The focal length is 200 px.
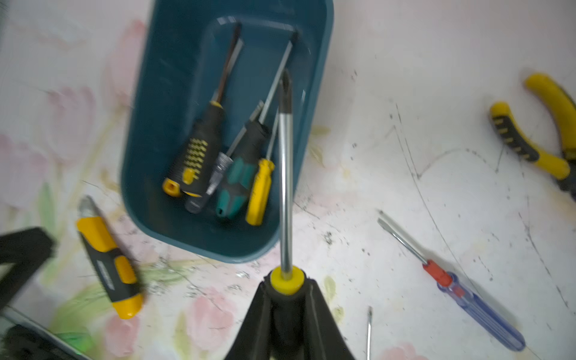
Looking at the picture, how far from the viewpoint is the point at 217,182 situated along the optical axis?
22.1cm

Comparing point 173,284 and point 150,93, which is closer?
point 150,93

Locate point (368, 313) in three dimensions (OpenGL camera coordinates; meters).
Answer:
(0.091, -0.139, -0.220)

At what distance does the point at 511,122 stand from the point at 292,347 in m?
0.255

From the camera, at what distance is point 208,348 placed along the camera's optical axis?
0.249 metres

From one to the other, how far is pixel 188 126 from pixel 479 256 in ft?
1.118

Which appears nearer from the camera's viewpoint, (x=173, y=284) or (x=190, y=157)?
(x=190, y=157)

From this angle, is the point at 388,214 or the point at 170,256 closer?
the point at 388,214

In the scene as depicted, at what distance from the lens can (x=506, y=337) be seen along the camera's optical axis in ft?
0.610

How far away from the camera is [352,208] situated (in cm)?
22.2

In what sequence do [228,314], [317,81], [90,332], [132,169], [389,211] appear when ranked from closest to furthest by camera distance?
[317,81], [132,169], [389,211], [228,314], [90,332]

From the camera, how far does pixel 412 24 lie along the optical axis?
211 millimetres

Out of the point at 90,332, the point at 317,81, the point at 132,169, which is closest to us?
the point at 317,81

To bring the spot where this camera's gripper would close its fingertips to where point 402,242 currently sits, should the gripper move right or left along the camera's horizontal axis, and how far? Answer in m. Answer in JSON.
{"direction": "right", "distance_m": 0.117}

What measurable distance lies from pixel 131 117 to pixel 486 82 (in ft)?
1.136

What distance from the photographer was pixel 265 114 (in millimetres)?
227

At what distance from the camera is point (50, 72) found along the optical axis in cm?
28.2

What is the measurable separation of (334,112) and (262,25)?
0.404ft

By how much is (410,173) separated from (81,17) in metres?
0.460

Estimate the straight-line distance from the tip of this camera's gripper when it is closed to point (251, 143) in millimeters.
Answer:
146

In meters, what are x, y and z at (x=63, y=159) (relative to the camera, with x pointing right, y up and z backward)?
(-0.309, 0.021, -0.280)

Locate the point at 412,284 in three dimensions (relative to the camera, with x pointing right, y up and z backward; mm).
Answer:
(134, -107, -213)

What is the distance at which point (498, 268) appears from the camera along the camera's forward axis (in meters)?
0.201

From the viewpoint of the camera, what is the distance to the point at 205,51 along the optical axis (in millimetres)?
238

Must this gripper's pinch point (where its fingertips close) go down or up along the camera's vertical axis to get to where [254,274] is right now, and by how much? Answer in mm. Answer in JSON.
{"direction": "down", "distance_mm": 58}

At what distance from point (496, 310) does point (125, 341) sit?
0.436 m

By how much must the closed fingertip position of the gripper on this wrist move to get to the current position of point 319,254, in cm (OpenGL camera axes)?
(3.9, -3.2, -13.2)
